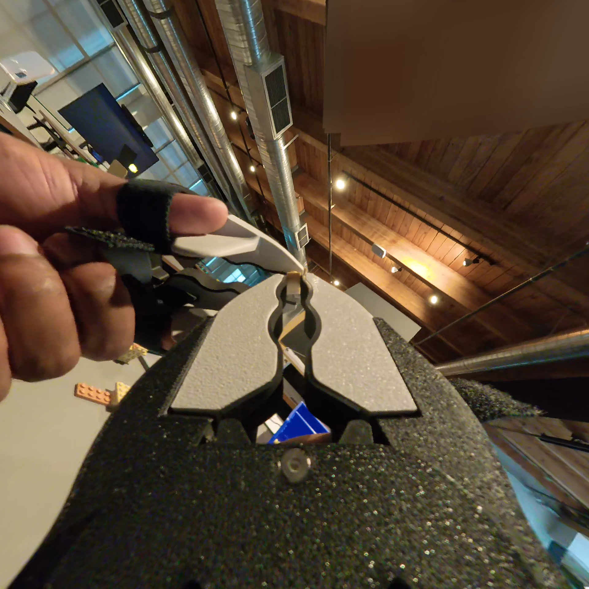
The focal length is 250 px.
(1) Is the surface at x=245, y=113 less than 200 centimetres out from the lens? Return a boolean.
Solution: false
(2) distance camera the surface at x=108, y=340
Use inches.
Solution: 4.3 inches
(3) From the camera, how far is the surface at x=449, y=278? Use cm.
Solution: 360.1 centimetres
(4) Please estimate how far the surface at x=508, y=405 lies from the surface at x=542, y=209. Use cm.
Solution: 316.6 centimetres
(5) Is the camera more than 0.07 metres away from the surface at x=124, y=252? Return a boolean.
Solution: true
